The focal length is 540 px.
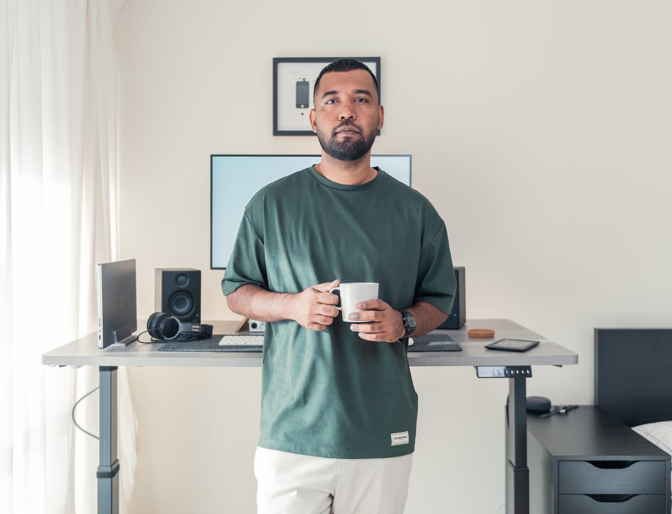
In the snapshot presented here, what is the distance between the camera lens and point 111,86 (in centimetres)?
232

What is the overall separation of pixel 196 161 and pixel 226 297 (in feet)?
4.09

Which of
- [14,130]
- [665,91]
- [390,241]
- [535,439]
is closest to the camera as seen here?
[390,241]

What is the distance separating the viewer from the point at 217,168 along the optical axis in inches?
84.4

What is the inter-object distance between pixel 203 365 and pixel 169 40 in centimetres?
153

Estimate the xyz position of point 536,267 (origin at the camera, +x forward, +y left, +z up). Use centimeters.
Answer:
(240, -89, -5)

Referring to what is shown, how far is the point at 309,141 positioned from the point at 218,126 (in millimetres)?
413

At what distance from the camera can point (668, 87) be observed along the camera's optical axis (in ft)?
7.76

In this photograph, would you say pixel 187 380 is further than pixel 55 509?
Yes

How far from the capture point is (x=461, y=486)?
2.40 metres

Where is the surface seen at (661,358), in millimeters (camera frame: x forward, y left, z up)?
(2312, -1398, -438)

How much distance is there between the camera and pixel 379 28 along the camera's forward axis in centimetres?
237

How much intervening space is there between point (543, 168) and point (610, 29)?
2.19 feet

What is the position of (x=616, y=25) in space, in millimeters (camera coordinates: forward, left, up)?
(2357, -1227, 1012)

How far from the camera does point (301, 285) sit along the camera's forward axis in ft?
4.17

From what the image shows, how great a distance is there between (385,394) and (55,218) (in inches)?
54.1

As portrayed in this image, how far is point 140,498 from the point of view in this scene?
8.00 feet

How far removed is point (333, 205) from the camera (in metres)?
1.30

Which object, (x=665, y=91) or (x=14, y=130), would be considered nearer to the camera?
(x=14, y=130)

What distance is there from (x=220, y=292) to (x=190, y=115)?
0.80 metres

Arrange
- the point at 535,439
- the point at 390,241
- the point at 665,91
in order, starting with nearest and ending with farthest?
the point at 390,241, the point at 535,439, the point at 665,91

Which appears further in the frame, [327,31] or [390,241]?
[327,31]

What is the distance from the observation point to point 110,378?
1.79 metres
